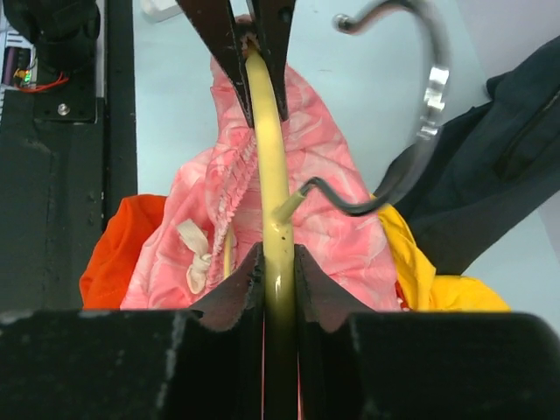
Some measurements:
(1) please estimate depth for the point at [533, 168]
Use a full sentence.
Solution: The distance from the camera to the point at [533, 168] is 26.5 centimeters.
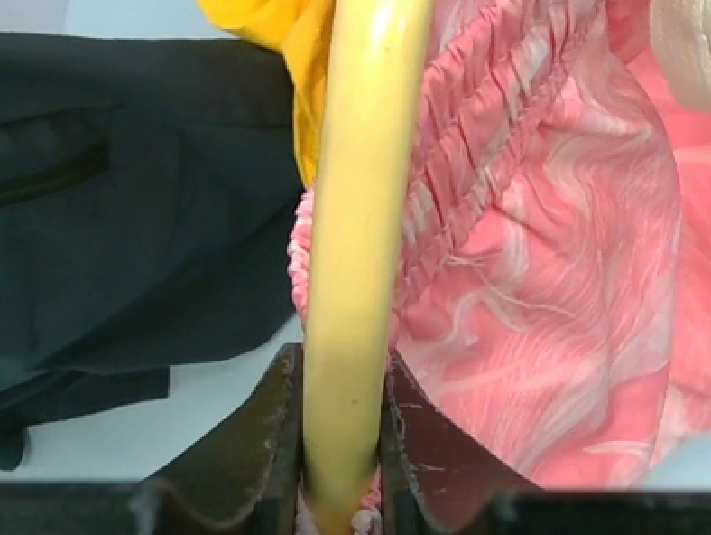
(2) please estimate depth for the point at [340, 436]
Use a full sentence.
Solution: The distance from the camera to the point at [340, 436] is 9.4 centimeters.
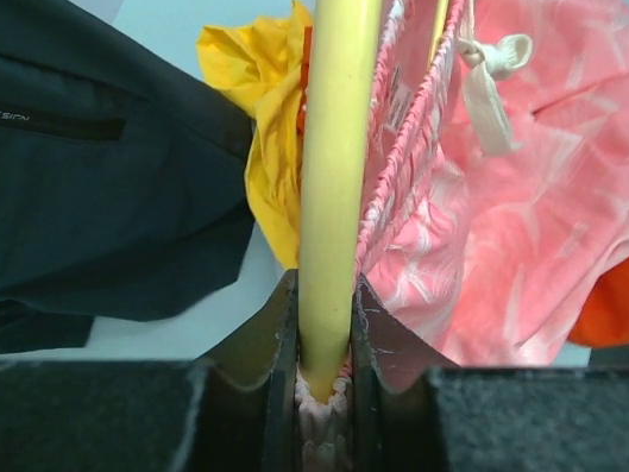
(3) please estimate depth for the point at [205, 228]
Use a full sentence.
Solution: The distance from the camera to the point at [205, 228] is 49.4 centimeters.
